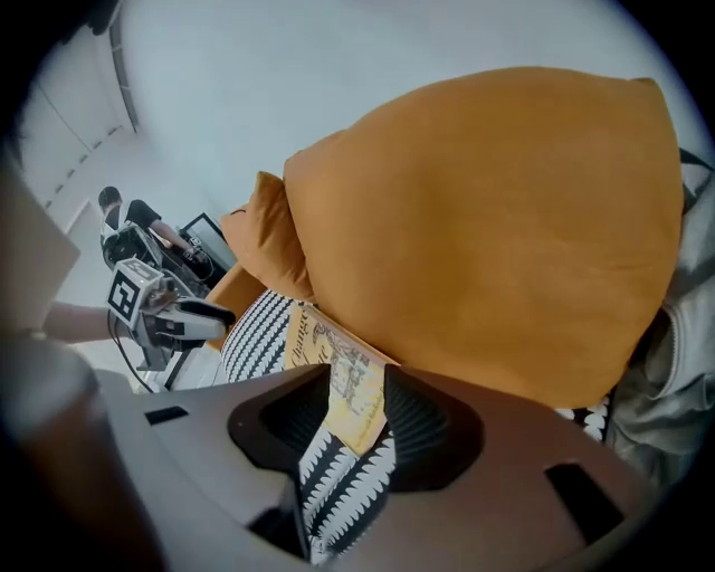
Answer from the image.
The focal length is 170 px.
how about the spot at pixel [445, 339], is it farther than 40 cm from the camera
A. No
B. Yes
A
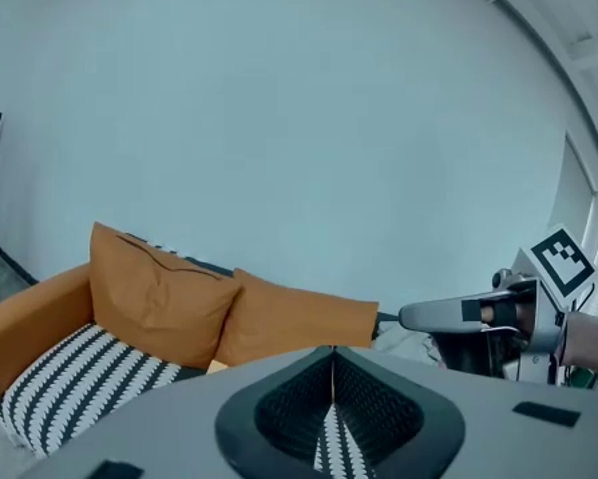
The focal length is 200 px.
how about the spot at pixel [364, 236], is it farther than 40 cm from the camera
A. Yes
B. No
A
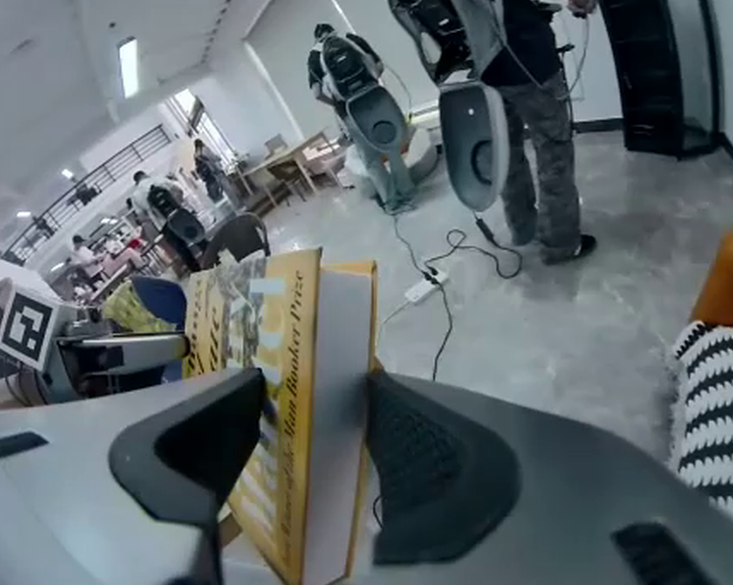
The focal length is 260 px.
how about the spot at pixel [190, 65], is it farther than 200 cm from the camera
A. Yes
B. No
A
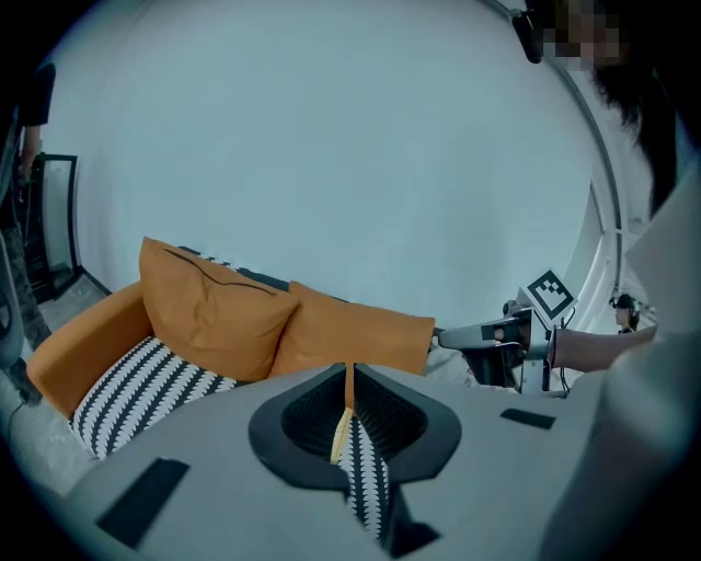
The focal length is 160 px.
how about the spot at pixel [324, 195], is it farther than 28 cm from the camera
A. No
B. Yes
B
